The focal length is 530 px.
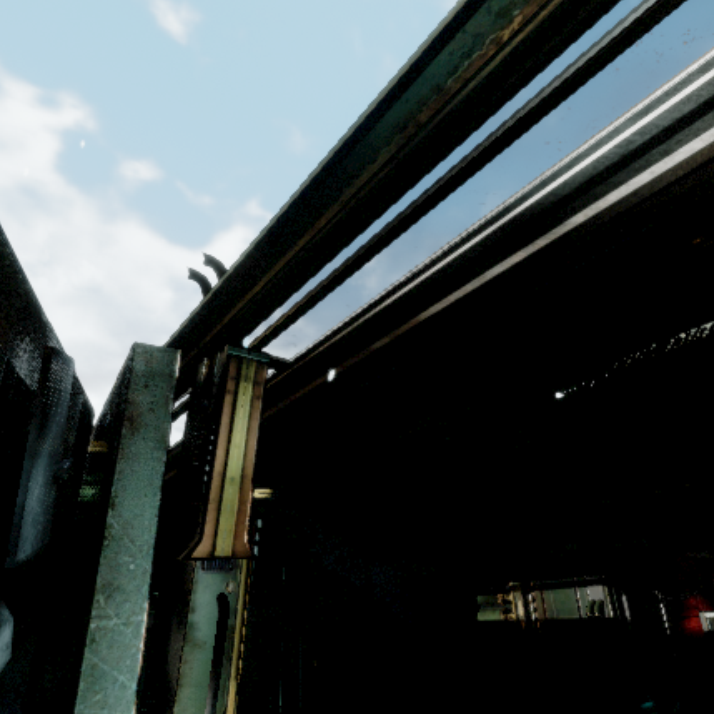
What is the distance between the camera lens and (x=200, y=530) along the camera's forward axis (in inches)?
61.3

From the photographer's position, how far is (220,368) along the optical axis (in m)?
1.73

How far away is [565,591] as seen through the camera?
9.12 m

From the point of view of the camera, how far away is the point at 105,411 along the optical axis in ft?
7.30

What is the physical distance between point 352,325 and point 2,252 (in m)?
2.48

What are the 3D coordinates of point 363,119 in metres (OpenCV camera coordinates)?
(0.02, -0.45, 1.01)

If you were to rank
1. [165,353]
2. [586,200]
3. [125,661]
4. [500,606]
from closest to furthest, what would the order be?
[125,661], [165,353], [586,200], [500,606]

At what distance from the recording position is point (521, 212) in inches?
103

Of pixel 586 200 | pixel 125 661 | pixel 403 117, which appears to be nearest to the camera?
pixel 403 117

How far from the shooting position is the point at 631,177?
240cm

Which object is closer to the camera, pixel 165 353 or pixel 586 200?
pixel 165 353

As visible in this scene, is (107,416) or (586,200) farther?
(586,200)

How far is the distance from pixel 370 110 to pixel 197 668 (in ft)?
4.80

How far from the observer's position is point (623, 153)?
227 cm

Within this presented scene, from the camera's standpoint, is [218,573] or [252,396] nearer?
[218,573]

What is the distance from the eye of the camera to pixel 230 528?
1605 millimetres

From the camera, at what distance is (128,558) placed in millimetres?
1588

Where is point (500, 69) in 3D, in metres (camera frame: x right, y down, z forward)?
(0.29, -0.57, 1.03)

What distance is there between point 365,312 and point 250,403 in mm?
1897

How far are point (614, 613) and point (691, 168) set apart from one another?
8260 mm

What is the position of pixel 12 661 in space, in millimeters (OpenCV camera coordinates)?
(-1099, 979, 1828)

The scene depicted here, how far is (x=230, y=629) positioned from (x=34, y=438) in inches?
31.2

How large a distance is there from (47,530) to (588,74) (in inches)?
97.2
